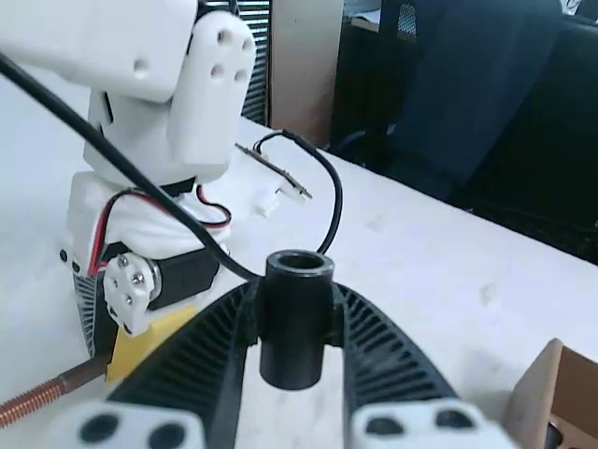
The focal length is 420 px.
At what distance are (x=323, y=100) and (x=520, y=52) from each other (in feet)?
5.248

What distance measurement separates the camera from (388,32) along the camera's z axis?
0.646m

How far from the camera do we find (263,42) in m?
1.424

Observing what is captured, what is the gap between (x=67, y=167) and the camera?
1.268 feet

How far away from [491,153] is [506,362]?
41.6 centimetres

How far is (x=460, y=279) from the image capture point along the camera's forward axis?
34.5cm

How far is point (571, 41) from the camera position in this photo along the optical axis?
1.513 ft

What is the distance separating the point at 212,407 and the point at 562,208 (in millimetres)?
712

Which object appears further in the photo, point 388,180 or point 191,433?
point 388,180

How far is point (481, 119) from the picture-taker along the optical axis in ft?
1.648

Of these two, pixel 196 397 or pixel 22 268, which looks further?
pixel 22 268

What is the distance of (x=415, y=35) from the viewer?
0.575m

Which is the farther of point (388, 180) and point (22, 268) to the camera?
point (388, 180)

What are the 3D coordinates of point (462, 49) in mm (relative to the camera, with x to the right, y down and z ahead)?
(179, -204, 492)

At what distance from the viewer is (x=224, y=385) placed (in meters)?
0.089

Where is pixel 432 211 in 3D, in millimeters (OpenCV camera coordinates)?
(126, -13, 428)

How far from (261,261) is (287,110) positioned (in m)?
1.494

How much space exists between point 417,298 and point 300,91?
157.9 centimetres

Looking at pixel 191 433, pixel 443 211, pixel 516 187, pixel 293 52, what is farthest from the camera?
pixel 293 52

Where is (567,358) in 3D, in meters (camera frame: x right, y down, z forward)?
(0.149, 0.077, 0.242)

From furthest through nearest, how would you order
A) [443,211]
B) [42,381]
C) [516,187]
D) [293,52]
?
[293,52], [516,187], [443,211], [42,381]

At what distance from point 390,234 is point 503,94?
24.5cm

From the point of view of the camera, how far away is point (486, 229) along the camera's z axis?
16.56 inches
